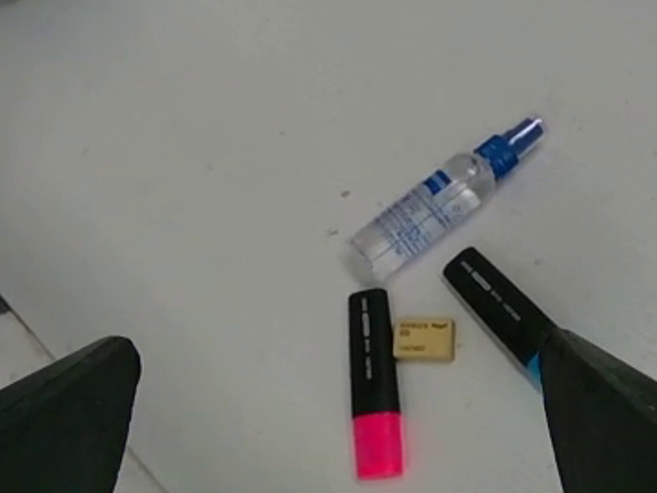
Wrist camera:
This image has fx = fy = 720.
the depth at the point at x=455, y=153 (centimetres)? ~43.9 centimetres
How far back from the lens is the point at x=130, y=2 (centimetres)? ~59.4 centimetres
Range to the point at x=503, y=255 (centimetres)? ~40.4 centimetres
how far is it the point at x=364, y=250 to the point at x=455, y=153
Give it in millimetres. ~84 millimetres
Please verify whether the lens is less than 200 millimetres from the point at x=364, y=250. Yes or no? no
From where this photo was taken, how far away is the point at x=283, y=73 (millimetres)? ~511 millimetres
